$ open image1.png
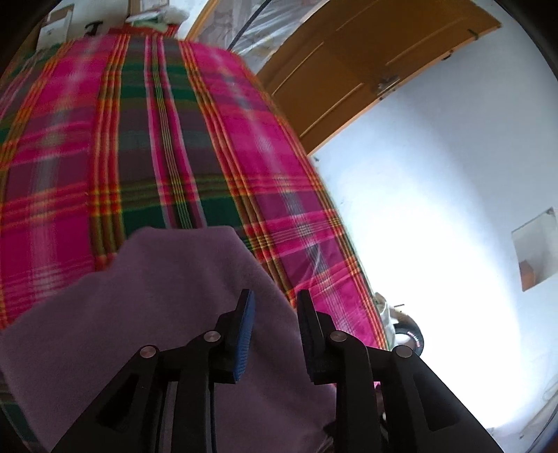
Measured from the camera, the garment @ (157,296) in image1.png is 120 mm away.
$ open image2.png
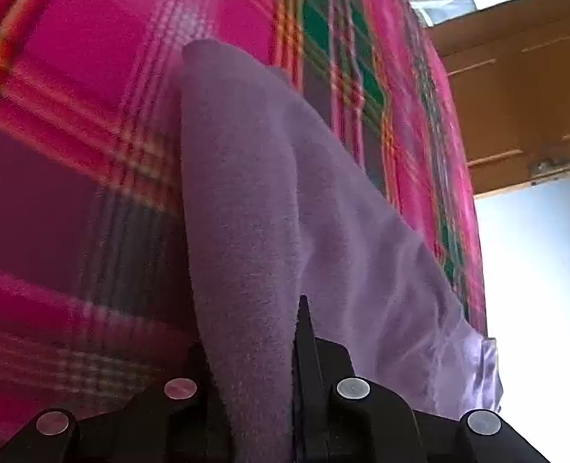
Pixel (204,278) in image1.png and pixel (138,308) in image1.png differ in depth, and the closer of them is pixel (138,308) in image1.png.
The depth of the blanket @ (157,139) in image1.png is 187 mm.
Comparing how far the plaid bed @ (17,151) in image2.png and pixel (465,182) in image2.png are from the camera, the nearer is the plaid bed @ (17,151) in image2.png.
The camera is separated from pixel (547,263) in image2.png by 1499 mm.
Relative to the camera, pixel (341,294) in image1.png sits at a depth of 274 mm.
